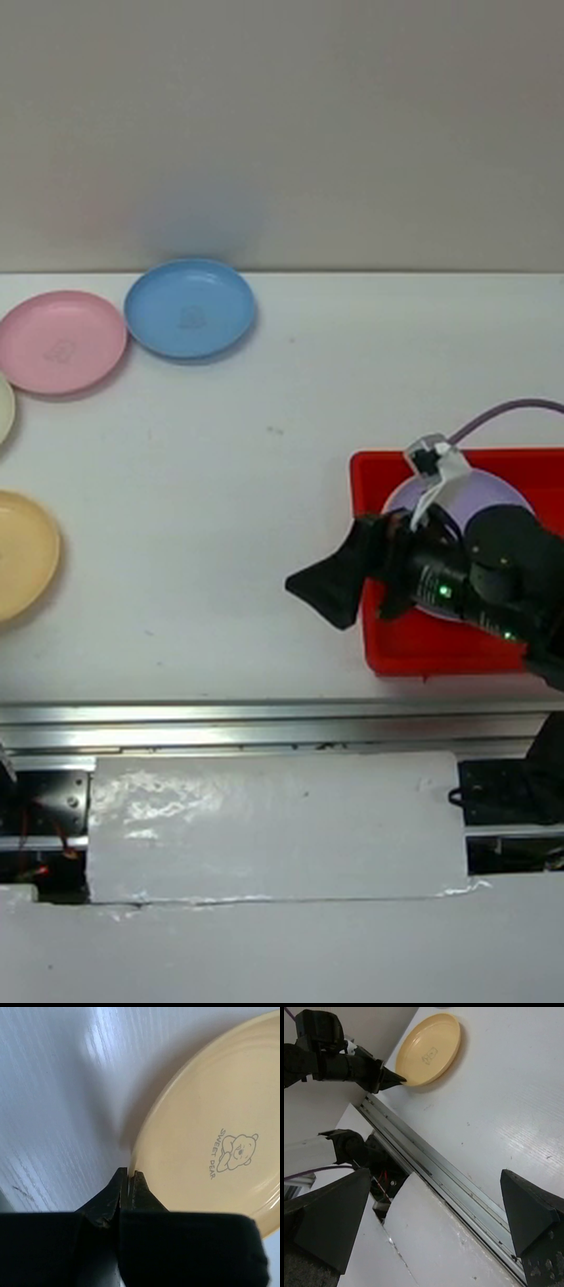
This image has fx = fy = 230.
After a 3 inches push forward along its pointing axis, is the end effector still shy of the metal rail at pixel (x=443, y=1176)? Yep
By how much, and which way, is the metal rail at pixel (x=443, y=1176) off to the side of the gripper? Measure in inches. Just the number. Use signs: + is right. 0.2
